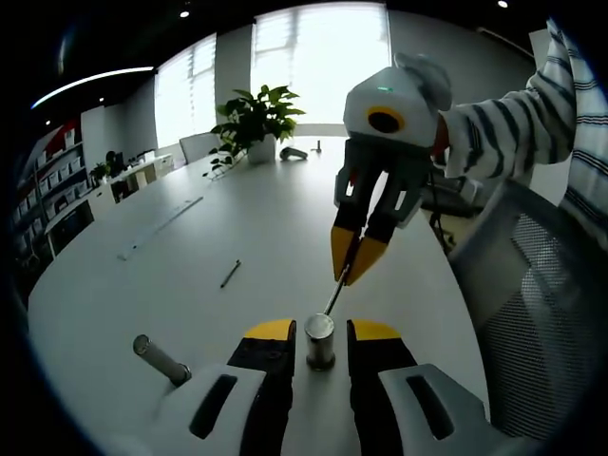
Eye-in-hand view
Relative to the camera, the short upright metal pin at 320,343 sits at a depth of 116 millimeters.
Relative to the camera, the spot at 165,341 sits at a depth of 150 millimeters.
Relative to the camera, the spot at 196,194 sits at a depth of 533 millimeters.
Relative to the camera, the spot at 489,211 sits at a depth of 210 millimeters.
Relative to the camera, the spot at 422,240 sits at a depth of 311 millimeters.
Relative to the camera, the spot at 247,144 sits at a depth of 704 millimeters.
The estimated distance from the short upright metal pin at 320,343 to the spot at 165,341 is 180 millimeters.
